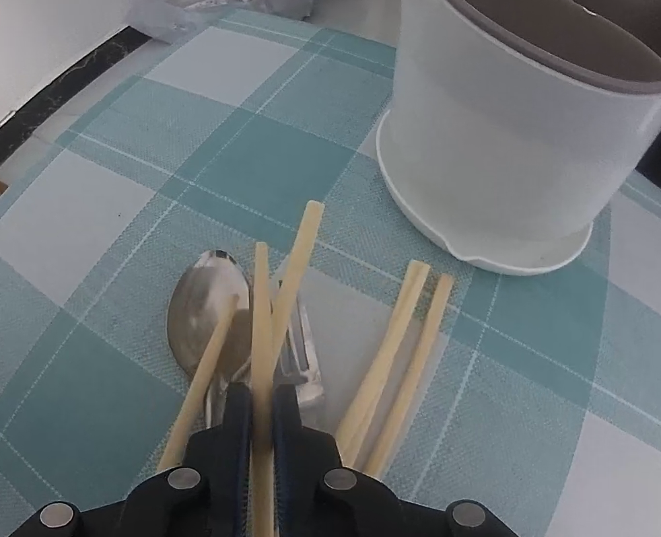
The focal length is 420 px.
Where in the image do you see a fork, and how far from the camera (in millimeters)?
(299, 353), 149 millimeters

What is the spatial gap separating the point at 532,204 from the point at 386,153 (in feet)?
0.233

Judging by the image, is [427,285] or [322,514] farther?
[427,285]

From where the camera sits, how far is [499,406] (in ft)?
0.481

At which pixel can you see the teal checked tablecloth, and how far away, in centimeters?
(131,198), 18.1 centimeters

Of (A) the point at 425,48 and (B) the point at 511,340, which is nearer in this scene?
(A) the point at 425,48

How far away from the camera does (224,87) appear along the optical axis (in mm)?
226

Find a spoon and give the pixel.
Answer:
[205,306]

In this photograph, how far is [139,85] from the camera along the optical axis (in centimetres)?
22.4

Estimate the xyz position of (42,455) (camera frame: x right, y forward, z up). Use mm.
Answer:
(-108, 119, -72)

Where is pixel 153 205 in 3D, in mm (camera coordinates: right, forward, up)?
(-81, 180, 30)

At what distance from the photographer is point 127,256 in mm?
166

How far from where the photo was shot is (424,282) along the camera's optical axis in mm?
169

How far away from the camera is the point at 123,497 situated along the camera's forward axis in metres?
0.117

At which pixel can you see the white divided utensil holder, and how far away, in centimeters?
(522, 124), 10.8 centimeters

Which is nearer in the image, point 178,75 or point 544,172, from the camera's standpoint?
point 544,172

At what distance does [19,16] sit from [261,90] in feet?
2.843

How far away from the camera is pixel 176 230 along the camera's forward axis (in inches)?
6.86

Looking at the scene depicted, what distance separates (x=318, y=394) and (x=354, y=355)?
0.82 inches

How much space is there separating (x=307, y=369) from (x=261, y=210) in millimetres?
76

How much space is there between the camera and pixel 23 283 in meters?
0.154
